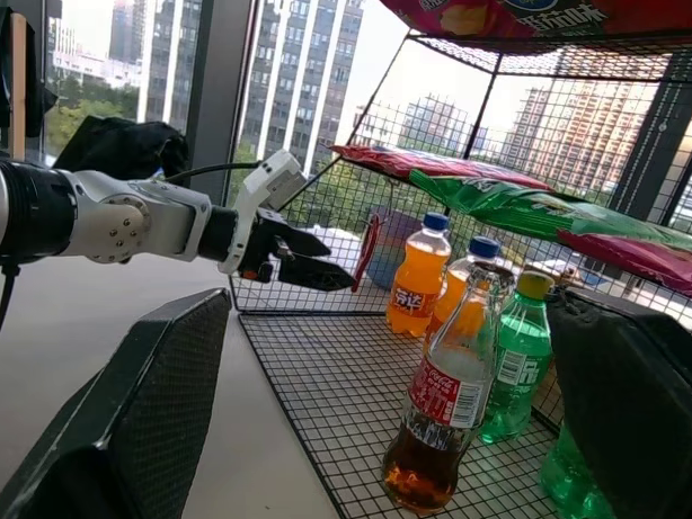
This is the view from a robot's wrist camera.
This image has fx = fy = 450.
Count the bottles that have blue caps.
There are two bottles with blue caps.
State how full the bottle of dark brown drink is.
Only partly full
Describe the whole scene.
A black wire rack holds bottles of soft drink on its lower shelf and colourful snack bags on the shelves above. A white and black robot arm reaches in from the left over a pale surface. Tall buildings and trees can be seen through the large windows behind.
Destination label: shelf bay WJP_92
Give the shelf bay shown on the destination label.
The shelf bay is WJP_92.
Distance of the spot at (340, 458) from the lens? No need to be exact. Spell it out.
thirteen inches
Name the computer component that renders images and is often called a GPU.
Graphics processing unit
